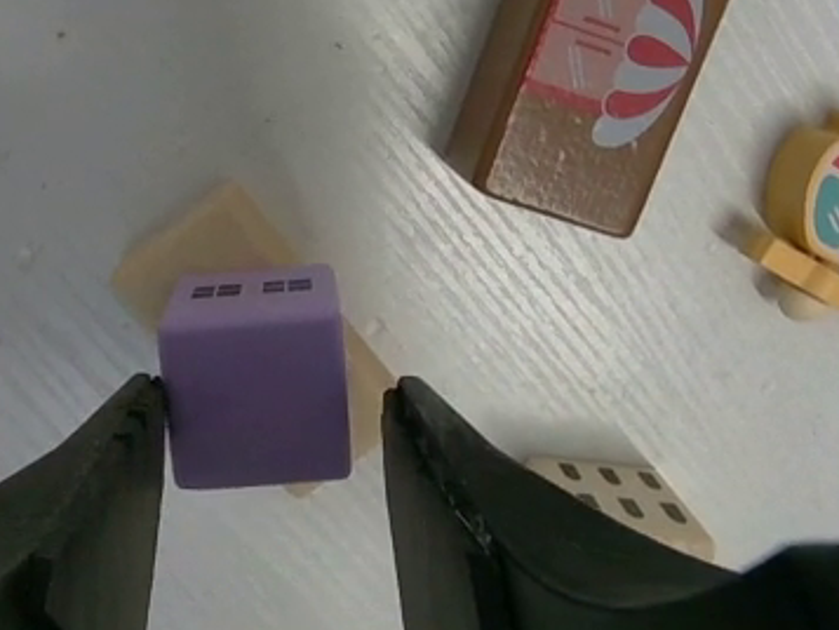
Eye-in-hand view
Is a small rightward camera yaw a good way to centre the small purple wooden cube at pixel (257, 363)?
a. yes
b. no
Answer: b. no
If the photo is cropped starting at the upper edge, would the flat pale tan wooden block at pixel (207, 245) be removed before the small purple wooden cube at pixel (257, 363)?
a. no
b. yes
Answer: b. yes
